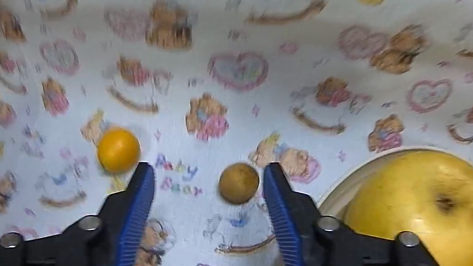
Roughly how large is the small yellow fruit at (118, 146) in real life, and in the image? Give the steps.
Physical span ≈ 3.1 cm
Edges: (118, 127), (118, 173)
Span in pixels = 173 - 127 = 46 px
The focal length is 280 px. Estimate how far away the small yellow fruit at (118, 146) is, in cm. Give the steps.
Distance from the camera = focal length * physical span / span in pixels = 280 * 3.1 / 46 = 18.9 cm
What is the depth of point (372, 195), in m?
0.10
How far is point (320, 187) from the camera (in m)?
0.17
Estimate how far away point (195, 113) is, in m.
0.20
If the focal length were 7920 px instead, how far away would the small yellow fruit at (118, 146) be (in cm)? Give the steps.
Distance from the camera = focal length * physical span / span in pixels = 7920 * 3.1 / 46 = 533.7 cm
